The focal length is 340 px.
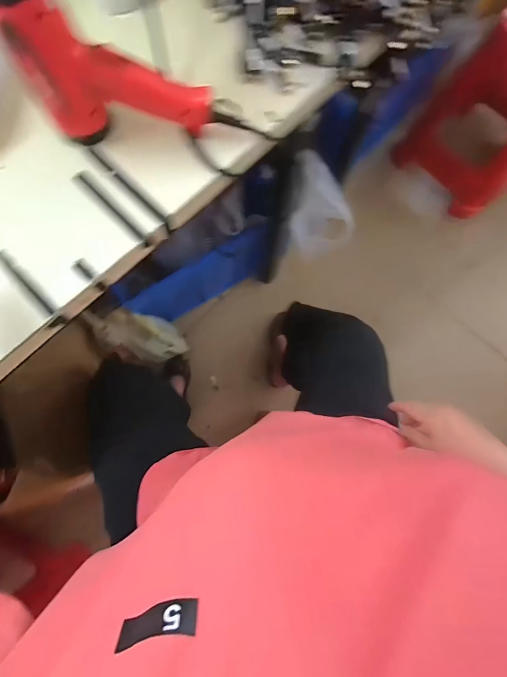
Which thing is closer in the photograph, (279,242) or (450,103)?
(279,242)

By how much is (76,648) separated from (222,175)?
425 mm

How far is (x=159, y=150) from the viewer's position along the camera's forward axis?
414 mm

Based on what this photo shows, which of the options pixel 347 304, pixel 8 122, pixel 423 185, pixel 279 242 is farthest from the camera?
pixel 347 304

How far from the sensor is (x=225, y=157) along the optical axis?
405 mm

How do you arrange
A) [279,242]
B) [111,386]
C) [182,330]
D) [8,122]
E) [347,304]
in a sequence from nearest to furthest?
1. [8,122]
2. [111,386]
3. [279,242]
4. [182,330]
5. [347,304]

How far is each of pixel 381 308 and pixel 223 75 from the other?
1.63 metres

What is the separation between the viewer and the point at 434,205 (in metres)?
1.39

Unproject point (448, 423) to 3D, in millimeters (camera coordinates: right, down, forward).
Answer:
(221, 96, 397)

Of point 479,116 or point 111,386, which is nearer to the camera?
point 111,386

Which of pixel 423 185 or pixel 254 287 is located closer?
pixel 254 287

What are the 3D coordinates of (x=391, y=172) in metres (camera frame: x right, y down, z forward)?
(0.567, -0.688, 1.406)

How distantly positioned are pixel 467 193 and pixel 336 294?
897 mm

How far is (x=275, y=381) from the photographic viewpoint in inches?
39.51

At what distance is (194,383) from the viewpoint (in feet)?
3.54

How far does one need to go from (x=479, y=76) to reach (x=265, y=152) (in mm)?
1014

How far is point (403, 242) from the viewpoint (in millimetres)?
1588

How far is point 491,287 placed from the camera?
138.3 centimetres

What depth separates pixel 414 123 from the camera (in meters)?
1.23

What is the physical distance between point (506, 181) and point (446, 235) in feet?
1.00

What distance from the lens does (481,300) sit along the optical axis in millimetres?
1448

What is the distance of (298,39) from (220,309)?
78.3 centimetres

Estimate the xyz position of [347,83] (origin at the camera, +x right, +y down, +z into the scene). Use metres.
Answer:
(0.120, -0.328, 0.434)
